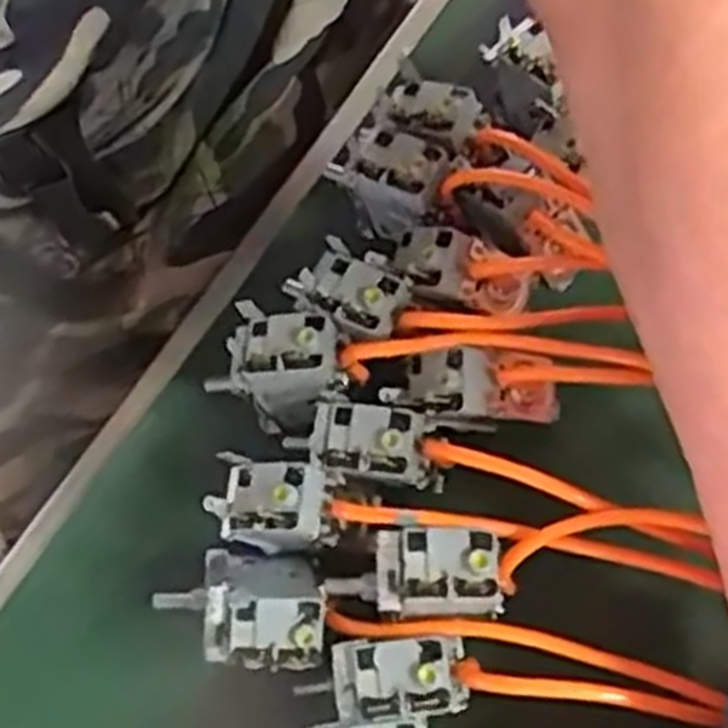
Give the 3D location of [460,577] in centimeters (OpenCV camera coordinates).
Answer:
(2.9, 6.5, 30.9)

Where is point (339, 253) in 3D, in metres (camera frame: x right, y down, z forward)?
(-0.009, -0.040, 0.363)

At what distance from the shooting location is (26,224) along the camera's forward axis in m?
0.484

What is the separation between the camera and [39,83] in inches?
14.03

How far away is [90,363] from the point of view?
470mm

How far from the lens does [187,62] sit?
0.473m

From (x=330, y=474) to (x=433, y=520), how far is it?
40 millimetres

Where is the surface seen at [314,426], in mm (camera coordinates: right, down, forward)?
(-17, 21, 352)

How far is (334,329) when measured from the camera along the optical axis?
0.353m

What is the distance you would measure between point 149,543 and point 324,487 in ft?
0.291

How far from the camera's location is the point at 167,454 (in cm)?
39.6

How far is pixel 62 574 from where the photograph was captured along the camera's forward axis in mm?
392

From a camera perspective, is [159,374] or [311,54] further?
[311,54]

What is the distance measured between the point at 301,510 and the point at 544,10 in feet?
0.550

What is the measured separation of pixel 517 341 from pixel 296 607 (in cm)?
11.2

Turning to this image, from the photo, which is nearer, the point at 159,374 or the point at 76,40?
the point at 76,40

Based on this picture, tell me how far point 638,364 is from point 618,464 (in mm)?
81

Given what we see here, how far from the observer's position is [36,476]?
47.0 centimetres

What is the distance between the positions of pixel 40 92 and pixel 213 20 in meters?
0.139

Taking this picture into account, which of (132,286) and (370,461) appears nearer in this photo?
(370,461)

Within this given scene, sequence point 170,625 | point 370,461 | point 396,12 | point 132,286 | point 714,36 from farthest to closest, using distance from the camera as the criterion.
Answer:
point 396,12 > point 132,286 > point 170,625 > point 370,461 > point 714,36

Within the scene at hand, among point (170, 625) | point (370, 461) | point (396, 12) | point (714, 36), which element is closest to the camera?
point (714, 36)

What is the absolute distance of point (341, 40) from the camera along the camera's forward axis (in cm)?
51.3
